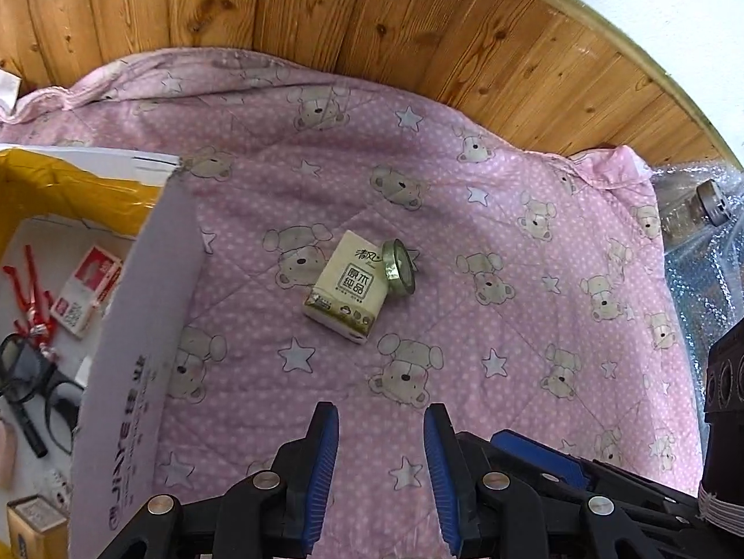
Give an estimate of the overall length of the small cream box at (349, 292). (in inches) 3.0 inches
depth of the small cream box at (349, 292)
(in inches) 10.6 inches
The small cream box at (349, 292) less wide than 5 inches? Yes
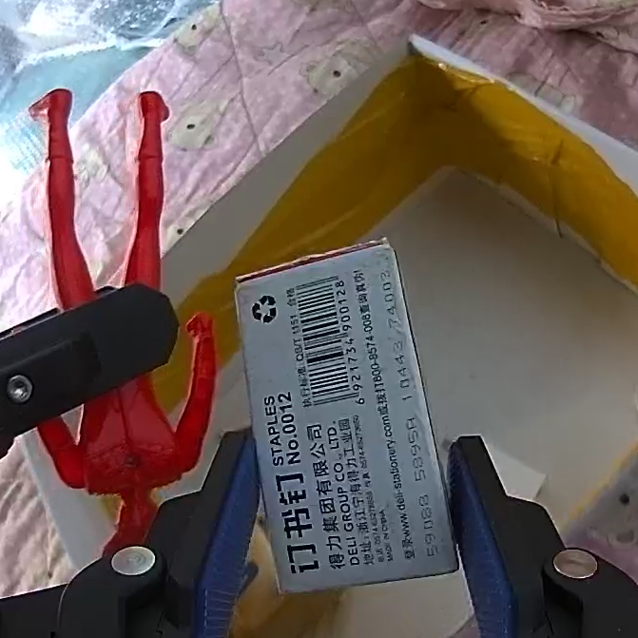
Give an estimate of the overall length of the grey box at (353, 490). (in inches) 2.7 inches
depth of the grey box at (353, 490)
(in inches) 4.3 inches
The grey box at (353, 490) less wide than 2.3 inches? Yes
